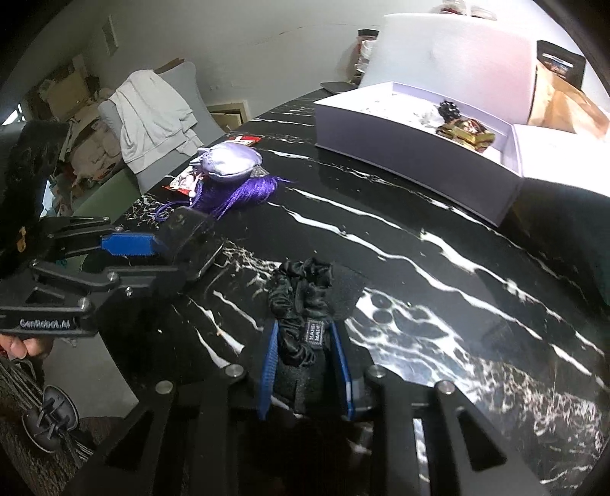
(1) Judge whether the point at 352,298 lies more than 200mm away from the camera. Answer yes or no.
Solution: no
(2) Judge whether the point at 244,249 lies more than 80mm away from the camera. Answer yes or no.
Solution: yes
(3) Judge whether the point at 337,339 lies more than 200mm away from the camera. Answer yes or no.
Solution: no
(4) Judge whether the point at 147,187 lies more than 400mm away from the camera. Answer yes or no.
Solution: yes
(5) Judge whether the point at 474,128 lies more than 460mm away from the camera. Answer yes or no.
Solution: no
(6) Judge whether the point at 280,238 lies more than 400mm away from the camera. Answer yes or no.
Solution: no
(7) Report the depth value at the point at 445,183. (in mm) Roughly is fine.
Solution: 179mm
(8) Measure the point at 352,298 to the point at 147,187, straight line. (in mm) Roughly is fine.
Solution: 879mm
